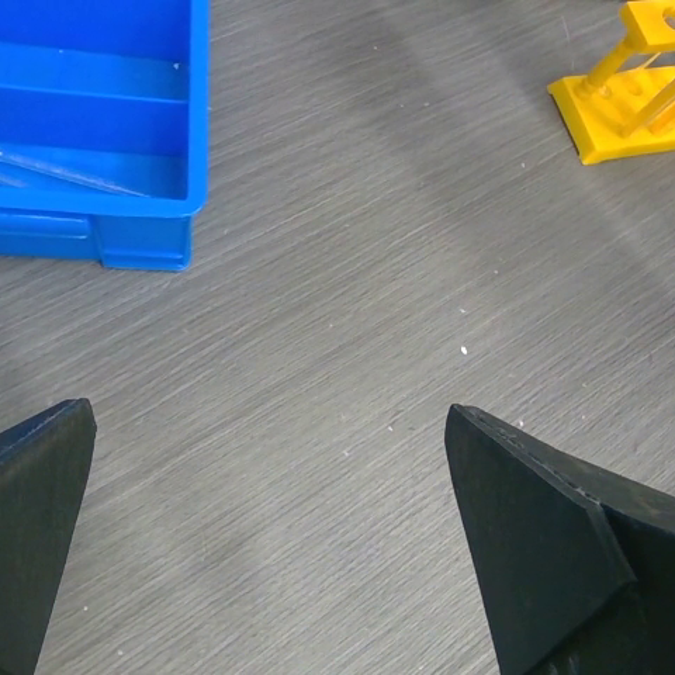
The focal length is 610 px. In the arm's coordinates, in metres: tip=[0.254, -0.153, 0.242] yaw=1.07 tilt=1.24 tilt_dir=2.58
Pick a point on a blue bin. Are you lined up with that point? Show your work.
Blue bin: pixel (110, 125)
Going straight down, the gripper lands at: (205, 507)
Offset right in the image ≈ -0.073 m
Offset up in the image ≈ 0.230 m
Image right, in the arm's axes = (cos(yaw), sin(yaw)) = (cos(1.07), sin(1.07)) = (0.480, 0.877)
Image up, in the arm's axes = (-sin(yaw), cos(yaw)) = (-0.877, 0.480)
Move = offset right × image right + offset up × image up = -0.073 × (0.480, 0.877) + 0.230 × (-0.877, 0.480) = (-0.237, 0.046) m
Target = tip + move = (0.254, -0.153) + (-0.237, 0.046) = (0.017, -0.107) m
Length of the move = √((-0.237)² + 0.046²) = 0.241 m
Lined up (within 0.02 m)? 0.241 ≥ 0.02, so no
